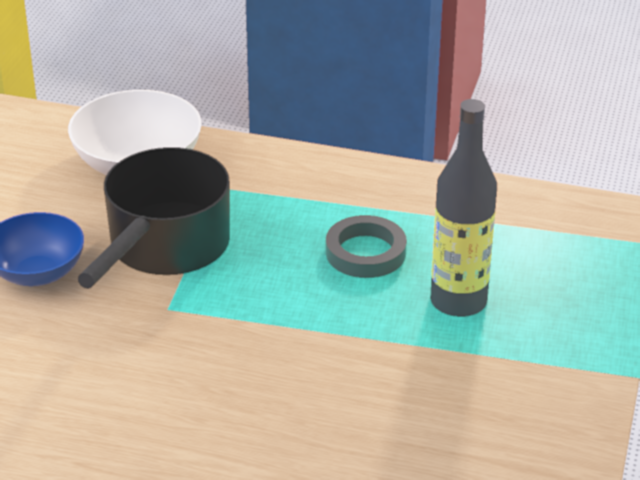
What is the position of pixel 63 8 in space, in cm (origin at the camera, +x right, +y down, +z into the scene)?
(-74.0, -66.8, 457.3)

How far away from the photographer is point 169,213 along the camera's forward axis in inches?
87.97

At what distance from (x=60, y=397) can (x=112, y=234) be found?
0.287m

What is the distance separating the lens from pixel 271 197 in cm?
227.3

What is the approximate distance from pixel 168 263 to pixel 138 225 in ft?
0.280

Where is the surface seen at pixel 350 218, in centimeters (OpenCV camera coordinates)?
(4.2, -3.0, 219.3)

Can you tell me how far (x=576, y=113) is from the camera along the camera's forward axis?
413.9 centimetres

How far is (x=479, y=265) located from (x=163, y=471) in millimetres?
485

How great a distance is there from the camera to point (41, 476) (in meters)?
1.835

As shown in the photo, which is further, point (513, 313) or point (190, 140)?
point (190, 140)

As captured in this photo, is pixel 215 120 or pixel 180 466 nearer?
pixel 180 466

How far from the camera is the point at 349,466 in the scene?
1.849m

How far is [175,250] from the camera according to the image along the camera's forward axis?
2.105 meters

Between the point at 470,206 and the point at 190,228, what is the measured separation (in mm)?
382

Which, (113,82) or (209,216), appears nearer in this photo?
(209,216)

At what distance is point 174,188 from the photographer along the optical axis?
224.2 centimetres

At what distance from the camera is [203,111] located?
414.1 centimetres
